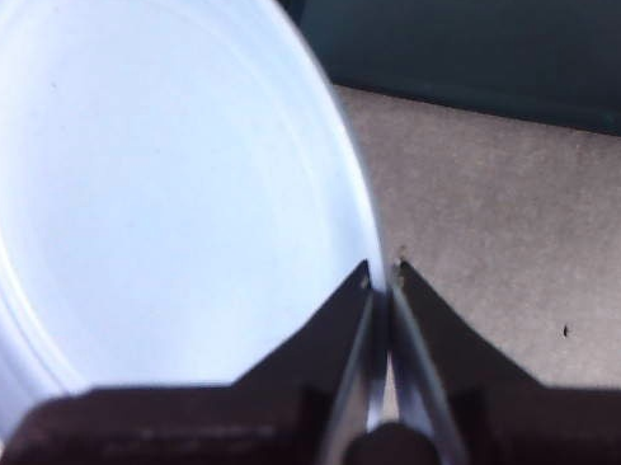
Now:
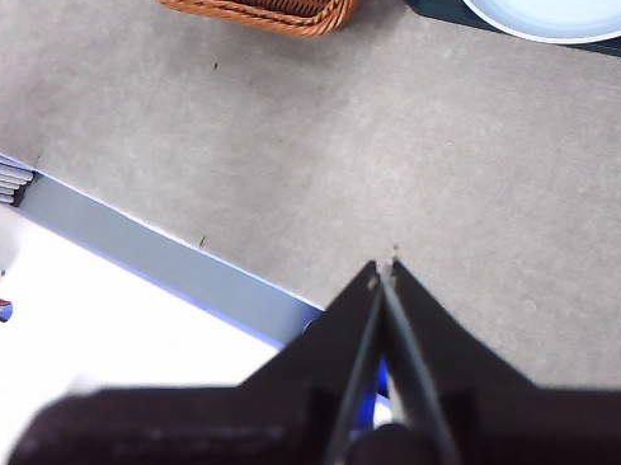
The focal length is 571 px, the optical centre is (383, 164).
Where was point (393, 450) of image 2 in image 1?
on the gripper
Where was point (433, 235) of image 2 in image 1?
hidden
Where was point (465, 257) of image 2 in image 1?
hidden
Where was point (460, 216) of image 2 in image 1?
hidden
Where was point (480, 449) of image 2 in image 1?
on the gripper
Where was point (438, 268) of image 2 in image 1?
hidden
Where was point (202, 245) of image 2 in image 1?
hidden
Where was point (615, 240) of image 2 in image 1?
[506, 331]
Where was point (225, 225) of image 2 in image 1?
hidden
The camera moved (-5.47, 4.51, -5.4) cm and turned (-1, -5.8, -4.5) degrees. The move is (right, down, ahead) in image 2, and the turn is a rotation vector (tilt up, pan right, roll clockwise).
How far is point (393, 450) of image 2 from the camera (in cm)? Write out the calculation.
In image 1: it moves with the camera, so can't triangulate
Depth ≈ 6.8 cm
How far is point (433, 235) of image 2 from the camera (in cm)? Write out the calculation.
In image 1: hidden, so can't triangulate
Depth ≈ 41.0 cm
